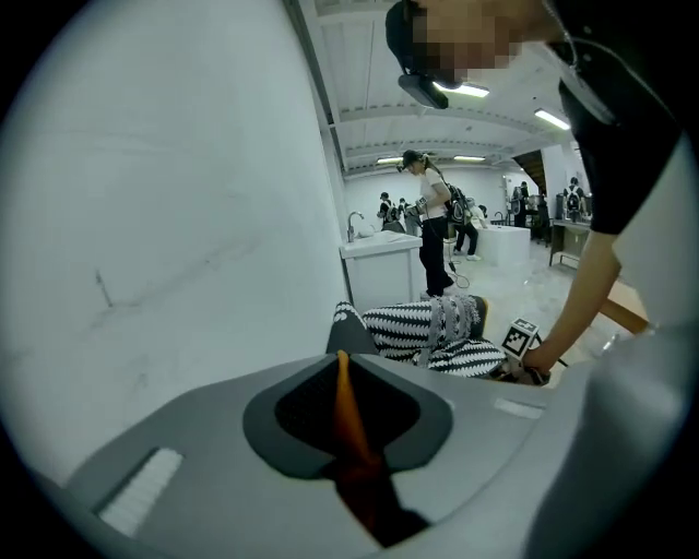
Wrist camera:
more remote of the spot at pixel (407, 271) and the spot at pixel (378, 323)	The spot at pixel (407, 271).
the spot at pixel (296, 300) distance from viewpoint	31cm.
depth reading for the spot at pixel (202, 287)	12cm.
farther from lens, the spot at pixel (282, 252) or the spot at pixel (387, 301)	The spot at pixel (387, 301).
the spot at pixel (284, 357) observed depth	22cm.
